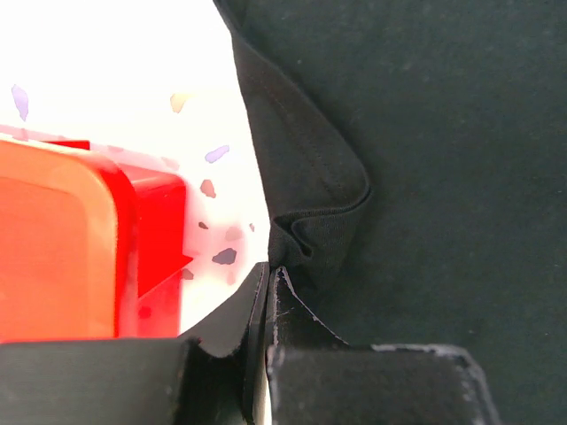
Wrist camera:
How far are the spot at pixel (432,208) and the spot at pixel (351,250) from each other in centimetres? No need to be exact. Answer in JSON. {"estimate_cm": 4}
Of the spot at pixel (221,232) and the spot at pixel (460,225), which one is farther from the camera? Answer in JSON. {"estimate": "spot at pixel (221,232)"}
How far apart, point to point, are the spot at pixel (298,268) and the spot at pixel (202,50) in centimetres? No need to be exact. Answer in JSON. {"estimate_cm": 12}
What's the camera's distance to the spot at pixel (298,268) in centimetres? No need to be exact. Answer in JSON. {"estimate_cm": 16}
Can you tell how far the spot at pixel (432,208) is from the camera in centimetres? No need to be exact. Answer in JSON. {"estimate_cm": 16}
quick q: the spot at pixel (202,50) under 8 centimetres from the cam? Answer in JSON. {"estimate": false}
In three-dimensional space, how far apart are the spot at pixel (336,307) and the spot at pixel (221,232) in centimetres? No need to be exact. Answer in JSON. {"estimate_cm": 7}
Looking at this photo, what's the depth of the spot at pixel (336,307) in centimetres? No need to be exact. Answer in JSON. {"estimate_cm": 18}
